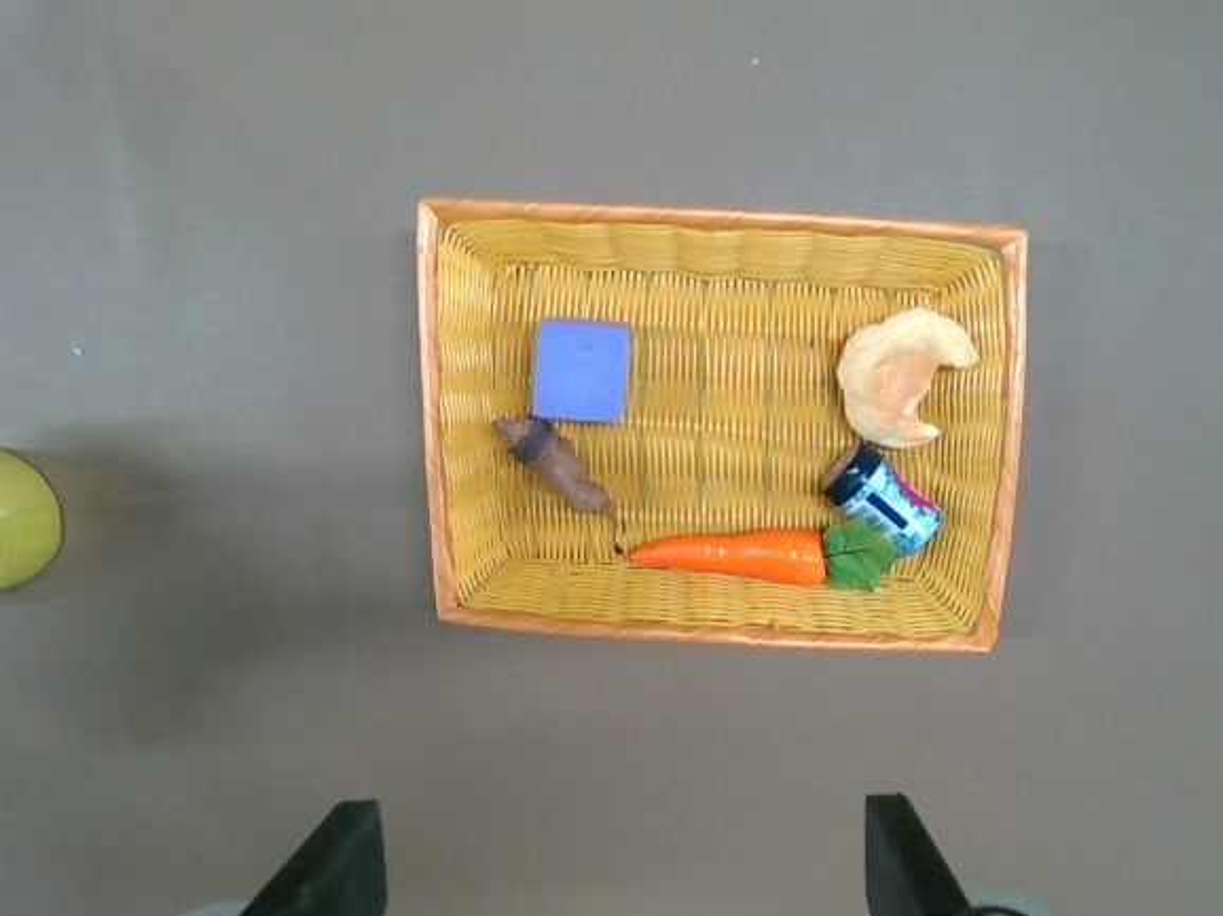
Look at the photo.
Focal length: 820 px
Can you estimate how wide the yellow wicker tray located at (455, 424) actually is (centimeters)? Answer: 39.2 cm
Can you estimate how wide the small blue can located at (883, 502) actually is (centimeters)? Answer: 3.8 cm
Could you tell me how far apart the purple cube located at (582, 371) and the carrot located at (731, 555) really are (centimeters)? Answer: 17.1 cm
